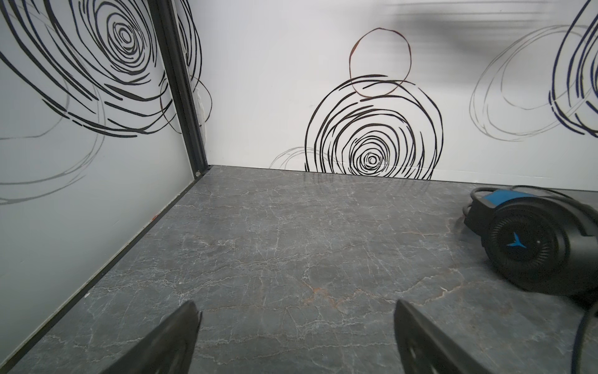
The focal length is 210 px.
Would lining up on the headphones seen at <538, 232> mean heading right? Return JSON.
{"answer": true}
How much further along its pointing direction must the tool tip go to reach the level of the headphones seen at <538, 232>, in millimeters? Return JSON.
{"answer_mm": 121}
